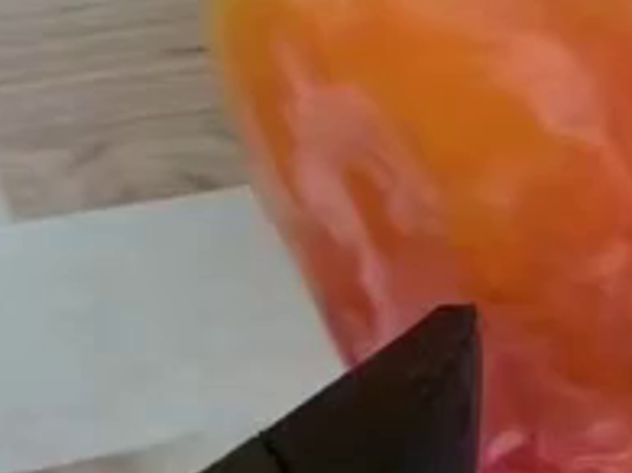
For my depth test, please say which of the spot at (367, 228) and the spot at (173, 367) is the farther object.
spot at (173, 367)
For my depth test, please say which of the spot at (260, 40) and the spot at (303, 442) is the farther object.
spot at (260, 40)
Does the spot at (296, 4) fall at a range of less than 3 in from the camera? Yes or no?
no
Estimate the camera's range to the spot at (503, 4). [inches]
4.7
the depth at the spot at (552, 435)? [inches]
5.2
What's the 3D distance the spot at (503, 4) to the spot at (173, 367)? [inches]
3.6
